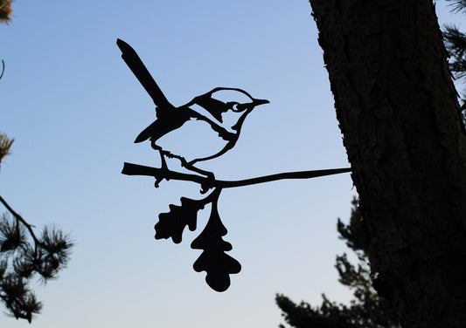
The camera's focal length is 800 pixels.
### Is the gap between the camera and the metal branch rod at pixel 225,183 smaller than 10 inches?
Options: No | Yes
No

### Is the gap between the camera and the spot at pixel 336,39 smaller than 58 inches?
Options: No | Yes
Yes

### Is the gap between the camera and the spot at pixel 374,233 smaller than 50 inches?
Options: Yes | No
Yes

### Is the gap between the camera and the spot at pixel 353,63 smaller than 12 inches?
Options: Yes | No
No

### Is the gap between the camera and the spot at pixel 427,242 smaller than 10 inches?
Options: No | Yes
No

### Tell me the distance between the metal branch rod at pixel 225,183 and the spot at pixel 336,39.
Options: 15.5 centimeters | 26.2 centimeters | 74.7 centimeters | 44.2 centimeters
15.5 centimeters

